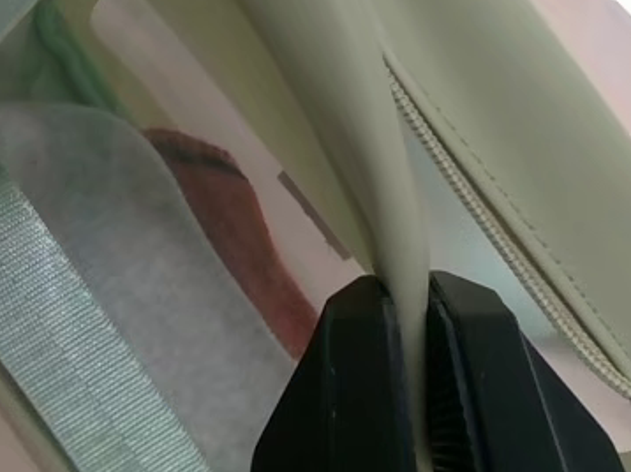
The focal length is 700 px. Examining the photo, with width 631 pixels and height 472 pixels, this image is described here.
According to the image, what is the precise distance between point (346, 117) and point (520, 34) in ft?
0.15

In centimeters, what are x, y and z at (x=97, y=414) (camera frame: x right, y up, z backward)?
(-5.2, -4.3, -17.0)

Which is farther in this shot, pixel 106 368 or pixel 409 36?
pixel 106 368

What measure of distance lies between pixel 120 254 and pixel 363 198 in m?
0.12

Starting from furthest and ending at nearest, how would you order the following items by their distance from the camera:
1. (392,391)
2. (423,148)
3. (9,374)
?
1. (9,374)
2. (423,148)
3. (392,391)

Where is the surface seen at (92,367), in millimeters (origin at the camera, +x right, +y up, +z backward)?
(-54, -32, -173)

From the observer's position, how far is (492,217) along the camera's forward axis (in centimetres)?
10.4

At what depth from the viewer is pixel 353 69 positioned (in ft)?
0.27

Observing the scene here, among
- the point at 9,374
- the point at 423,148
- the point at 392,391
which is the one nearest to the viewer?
the point at 392,391

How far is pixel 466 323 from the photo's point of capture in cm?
7.6

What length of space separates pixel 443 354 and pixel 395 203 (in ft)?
0.06

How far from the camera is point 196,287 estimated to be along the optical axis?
0.20 metres

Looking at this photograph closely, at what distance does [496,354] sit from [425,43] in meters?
0.05

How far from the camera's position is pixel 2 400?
0.17m

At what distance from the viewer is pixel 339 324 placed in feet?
0.25

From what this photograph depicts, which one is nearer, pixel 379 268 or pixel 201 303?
pixel 379 268

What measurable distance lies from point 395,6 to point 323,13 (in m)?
0.03

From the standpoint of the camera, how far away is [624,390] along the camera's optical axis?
0.10 m

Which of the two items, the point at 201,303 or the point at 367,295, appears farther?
the point at 201,303

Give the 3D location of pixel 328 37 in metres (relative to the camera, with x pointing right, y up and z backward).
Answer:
(0.002, 0.023, -0.082)

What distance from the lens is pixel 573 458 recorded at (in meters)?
0.06

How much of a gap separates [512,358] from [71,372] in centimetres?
12.8

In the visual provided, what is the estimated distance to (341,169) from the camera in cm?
8.6
